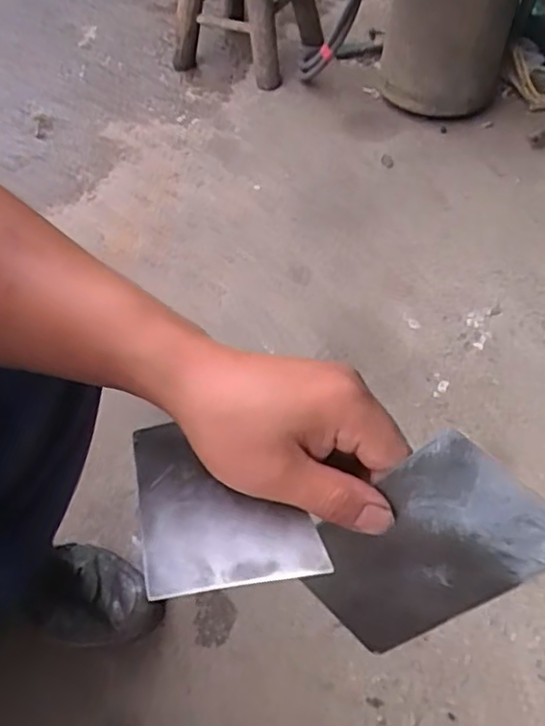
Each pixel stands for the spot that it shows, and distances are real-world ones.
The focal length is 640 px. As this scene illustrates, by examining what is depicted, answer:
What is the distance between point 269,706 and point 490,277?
2.157ft

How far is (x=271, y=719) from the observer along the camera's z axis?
2.063 feet

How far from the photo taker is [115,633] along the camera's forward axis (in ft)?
2.090

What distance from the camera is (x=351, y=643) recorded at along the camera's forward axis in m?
0.658

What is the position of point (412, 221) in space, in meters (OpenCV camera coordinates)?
(0.230, -0.233, 1.052)

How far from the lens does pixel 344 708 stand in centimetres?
62.9

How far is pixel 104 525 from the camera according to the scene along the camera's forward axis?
0.751 metres

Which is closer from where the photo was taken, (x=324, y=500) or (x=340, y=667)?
(x=324, y=500)

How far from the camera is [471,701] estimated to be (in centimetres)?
62.6

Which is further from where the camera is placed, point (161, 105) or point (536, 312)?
point (161, 105)

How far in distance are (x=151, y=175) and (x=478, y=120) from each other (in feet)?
2.023

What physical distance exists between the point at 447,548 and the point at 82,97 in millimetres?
1291

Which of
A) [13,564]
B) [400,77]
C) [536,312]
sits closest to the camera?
[13,564]

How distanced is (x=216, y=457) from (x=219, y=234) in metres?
0.792

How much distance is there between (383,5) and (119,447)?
1.217 m

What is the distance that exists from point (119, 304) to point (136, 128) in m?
1.020

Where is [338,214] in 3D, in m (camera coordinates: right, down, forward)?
(0.111, -0.250, 1.076)

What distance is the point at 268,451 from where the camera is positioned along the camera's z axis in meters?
0.282

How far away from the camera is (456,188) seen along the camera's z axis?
1088 millimetres

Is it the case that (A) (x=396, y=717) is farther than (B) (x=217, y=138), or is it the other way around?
(B) (x=217, y=138)

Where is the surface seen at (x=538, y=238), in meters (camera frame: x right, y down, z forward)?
(0.426, -0.200, 1.028)

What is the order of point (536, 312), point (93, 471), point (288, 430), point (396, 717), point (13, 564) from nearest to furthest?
point (288, 430)
point (13, 564)
point (396, 717)
point (93, 471)
point (536, 312)

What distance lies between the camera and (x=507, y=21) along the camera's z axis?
112.9cm
